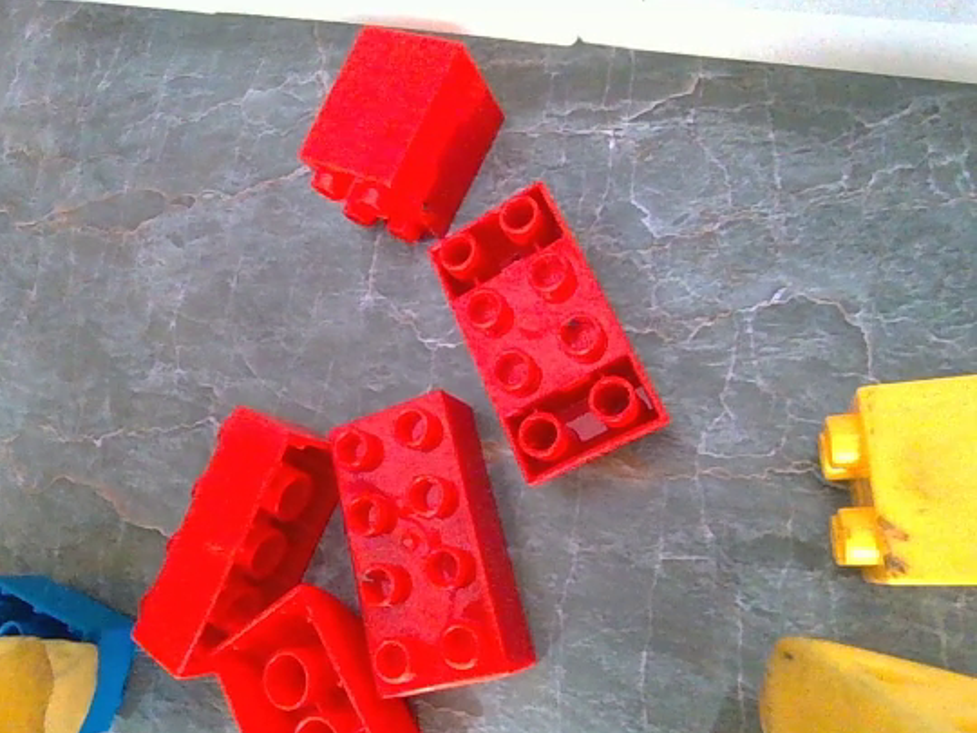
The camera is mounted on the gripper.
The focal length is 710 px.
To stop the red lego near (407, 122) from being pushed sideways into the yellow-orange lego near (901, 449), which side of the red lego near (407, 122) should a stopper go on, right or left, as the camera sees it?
right
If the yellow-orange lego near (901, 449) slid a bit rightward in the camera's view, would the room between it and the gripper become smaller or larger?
larger
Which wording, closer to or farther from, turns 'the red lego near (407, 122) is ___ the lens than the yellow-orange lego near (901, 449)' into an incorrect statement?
closer to
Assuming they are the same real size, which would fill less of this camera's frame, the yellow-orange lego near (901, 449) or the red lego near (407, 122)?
the red lego
